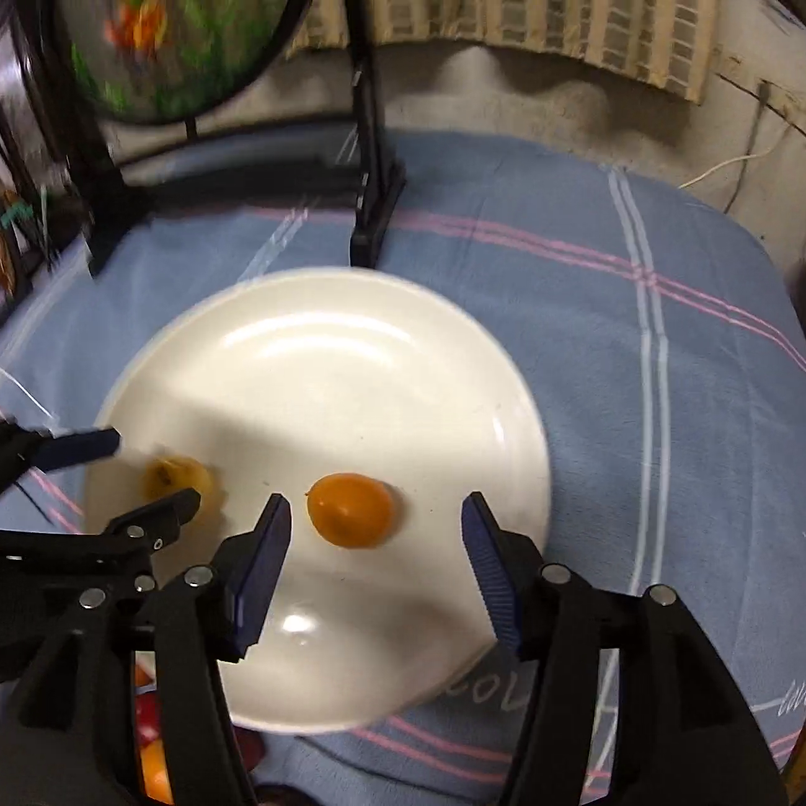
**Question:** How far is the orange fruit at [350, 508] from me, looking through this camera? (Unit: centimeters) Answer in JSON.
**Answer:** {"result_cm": 15.6}

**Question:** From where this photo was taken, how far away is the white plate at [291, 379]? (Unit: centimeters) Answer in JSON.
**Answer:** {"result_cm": 22.4}

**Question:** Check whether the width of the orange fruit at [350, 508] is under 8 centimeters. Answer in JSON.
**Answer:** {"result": true}

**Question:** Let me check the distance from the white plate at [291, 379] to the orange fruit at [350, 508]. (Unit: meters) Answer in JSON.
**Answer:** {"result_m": 0.099}

